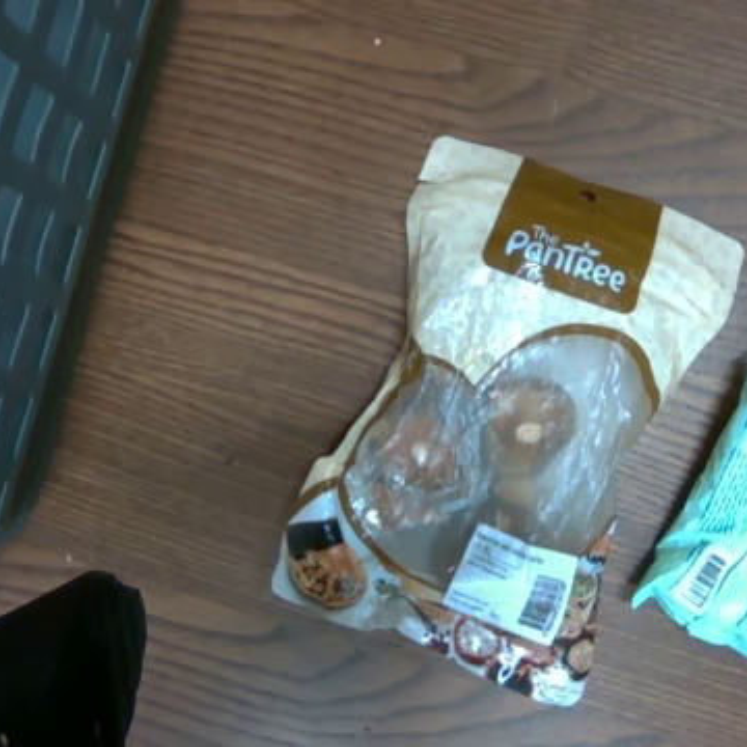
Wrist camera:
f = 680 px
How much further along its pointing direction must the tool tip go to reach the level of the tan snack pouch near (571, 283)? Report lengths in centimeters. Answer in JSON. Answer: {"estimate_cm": 20.4}
